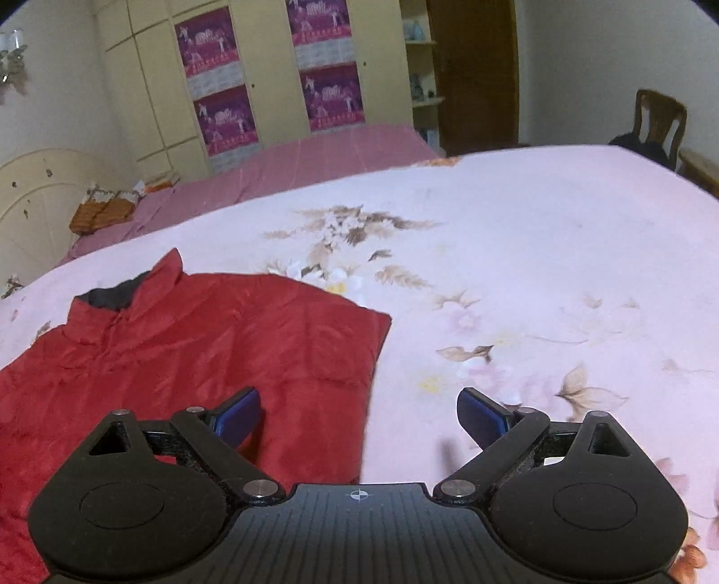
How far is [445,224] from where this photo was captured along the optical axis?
1.263ft

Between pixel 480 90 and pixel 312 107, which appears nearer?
pixel 312 107

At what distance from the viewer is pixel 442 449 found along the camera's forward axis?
189 mm

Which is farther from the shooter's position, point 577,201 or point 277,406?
point 577,201

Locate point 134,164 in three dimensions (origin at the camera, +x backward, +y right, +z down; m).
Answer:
(-1.969, -1.749, -1.128)

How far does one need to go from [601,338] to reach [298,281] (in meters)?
0.285

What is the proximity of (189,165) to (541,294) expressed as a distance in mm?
2634

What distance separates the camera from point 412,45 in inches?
81.95

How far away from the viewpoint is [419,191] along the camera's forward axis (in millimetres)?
464

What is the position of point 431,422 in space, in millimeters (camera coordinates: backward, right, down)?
(-205, 46, 73)

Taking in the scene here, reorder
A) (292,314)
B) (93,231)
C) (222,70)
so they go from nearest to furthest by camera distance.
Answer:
1. (292,314)
2. (93,231)
3. (222,70)

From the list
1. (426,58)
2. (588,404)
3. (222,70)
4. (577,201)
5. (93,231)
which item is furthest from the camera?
(426,58)

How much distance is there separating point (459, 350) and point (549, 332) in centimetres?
7.6

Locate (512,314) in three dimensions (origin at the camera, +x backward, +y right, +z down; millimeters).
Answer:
(-261, 128, 3)

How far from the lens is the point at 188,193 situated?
5.276ft

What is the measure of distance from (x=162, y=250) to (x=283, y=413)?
1.291 feet

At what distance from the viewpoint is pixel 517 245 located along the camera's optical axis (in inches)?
12.93

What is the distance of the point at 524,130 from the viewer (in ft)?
9.073

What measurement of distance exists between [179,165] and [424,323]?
2.618 m

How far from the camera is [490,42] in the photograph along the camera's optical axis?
83.88 inches

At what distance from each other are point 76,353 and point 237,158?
233.7 cm

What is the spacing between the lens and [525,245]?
0.326 m
